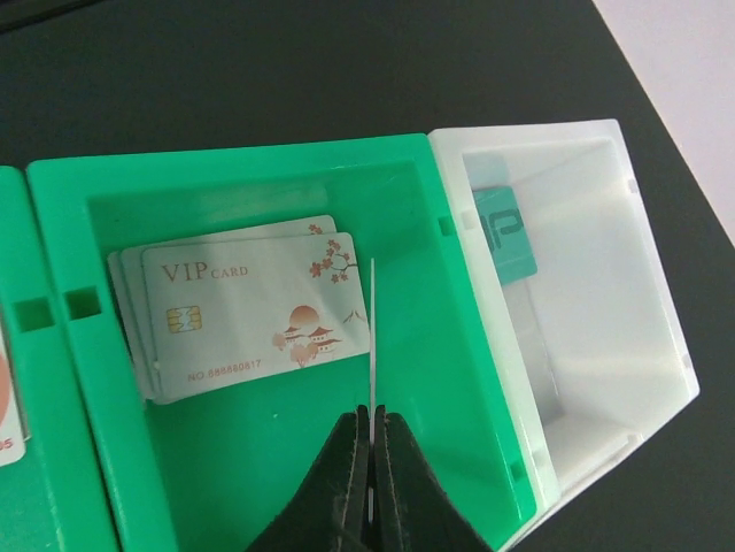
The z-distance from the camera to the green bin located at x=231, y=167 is 12 centimetres.
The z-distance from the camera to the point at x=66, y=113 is 18 centimetres.
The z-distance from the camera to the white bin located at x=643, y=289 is 22 centimetres.
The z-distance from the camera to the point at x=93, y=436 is 10 centimetres.
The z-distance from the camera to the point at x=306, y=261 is 19 centimetres.
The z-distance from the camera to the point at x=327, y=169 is 14 centimetres.
